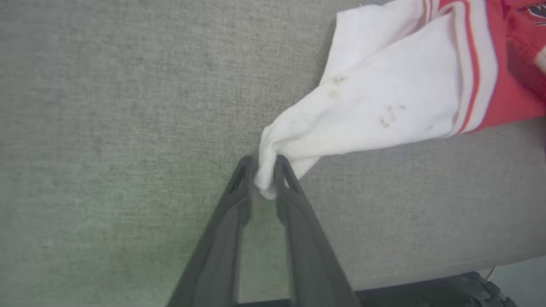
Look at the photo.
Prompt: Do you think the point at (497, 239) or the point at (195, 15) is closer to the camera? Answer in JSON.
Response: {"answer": "point at (195, 15)"}

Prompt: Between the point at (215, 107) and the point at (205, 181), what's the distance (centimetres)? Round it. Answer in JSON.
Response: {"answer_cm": 4}

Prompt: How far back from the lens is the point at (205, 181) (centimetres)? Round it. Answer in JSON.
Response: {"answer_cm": 10}

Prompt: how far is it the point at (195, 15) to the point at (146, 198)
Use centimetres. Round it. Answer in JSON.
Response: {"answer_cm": 9}

